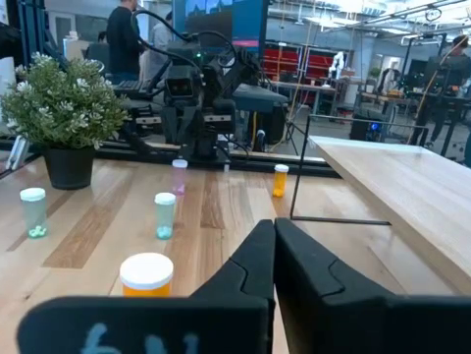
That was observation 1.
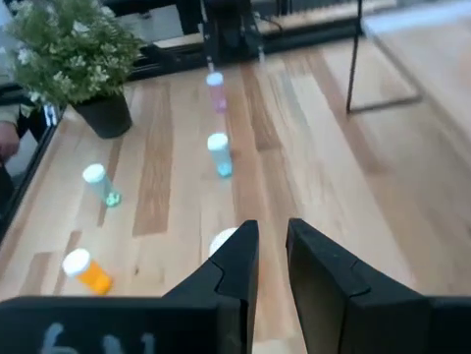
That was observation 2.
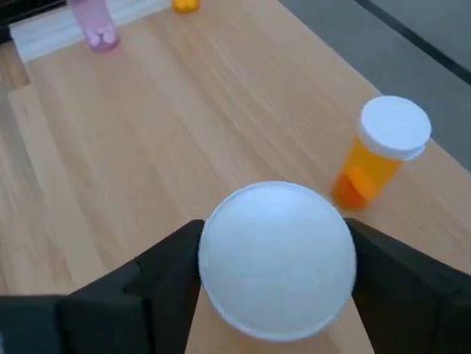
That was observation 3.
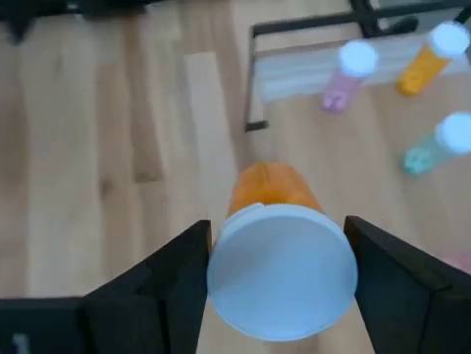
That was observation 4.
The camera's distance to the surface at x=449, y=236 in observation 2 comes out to 33.8 cm.
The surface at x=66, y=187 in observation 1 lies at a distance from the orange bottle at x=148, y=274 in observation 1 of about 36.9 cm.
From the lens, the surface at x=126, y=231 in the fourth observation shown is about 38.6 cm away.
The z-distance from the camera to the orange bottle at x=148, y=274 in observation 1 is 27.0 cm.
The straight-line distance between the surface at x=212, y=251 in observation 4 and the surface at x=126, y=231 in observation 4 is 32.8 cm.
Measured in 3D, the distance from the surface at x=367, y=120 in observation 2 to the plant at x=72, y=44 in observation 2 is 43.4 cm.
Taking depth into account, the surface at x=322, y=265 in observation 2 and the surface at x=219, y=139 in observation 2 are 35.1 cm apart.
